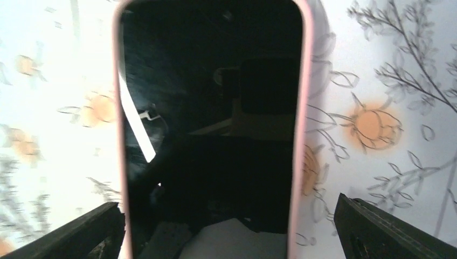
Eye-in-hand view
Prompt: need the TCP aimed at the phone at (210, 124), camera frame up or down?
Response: up

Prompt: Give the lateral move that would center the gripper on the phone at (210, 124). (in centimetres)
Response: left 1.0 cm

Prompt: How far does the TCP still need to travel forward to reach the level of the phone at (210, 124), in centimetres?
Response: approx. 1.6 cm

